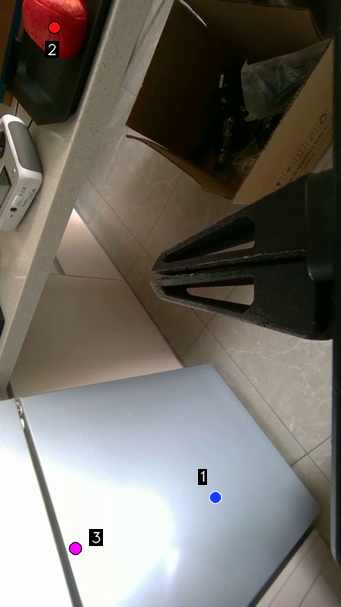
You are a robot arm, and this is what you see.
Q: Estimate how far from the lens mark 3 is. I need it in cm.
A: 57.5
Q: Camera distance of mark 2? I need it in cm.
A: 41.1
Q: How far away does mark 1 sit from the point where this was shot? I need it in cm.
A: 78.7
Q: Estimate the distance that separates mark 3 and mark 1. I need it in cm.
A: 36.7
